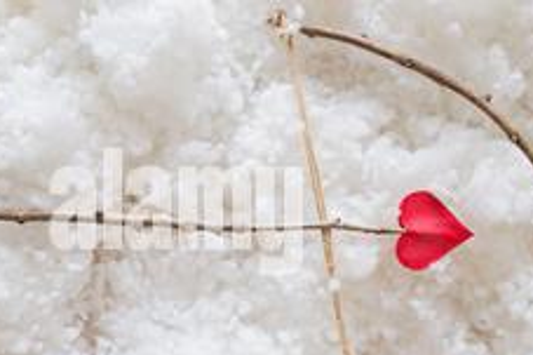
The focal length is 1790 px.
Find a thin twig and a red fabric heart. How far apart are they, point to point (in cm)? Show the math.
Thin twig: at (127, 222), depth ≈ 96.7 cm
Red fabric heart: at (428, 231), depth ≈ 96.1 cm
Gap across the image ≈ 16.2 cm
Depth gap = 96.7 − 96.1 = 0.6 cm
Straight-line distance = √(gap across the image² + depth gap²) = √(16.2² + 0.6²) = 16.2 cm
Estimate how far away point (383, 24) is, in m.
0.982
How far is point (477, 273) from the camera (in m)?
0.981
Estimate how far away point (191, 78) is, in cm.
97.3
